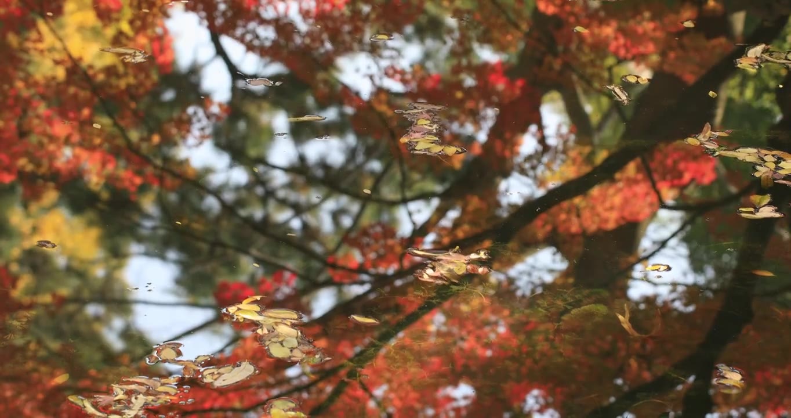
Depth estimate for the floating leaf located at <760, 213>, please.
(1) 1.3 metres
(2) 0.9 metres
-> 1
